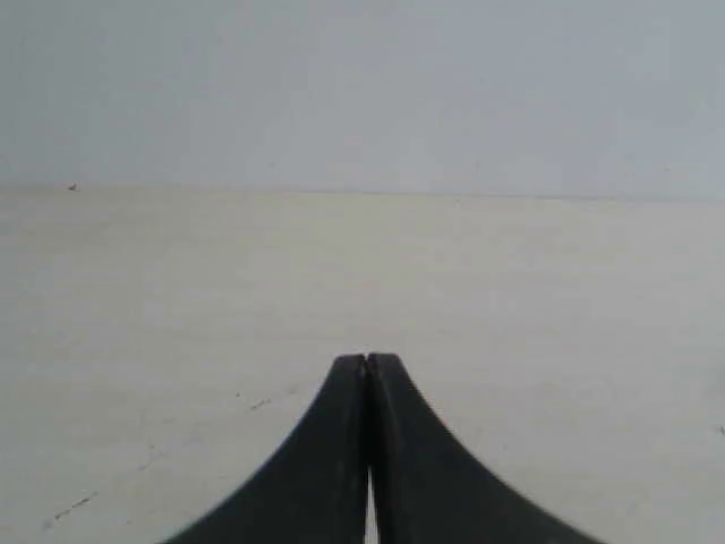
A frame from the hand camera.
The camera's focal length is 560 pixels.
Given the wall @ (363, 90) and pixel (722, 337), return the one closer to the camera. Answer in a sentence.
For the wall @ (363, 90) versus pixel (722, 337), closer to the camera is pixel (722, 337).
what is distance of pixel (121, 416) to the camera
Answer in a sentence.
The camera depth at pixel (121, 416) is 0.350 m.
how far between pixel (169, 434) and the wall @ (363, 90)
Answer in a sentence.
Between pixel (169, 434) and the wall @ (363, 90), the distance is 0.400 m.
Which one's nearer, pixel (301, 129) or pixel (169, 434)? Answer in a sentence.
Comparing how far pixel (301, 129) and pixel (169, 434) are from the camera, the nearer is pixel (169, 434).
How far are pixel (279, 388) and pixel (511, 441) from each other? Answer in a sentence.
The straight-line distance between pixel (279, 388) and pixel (511, 441) is 0.155 m.
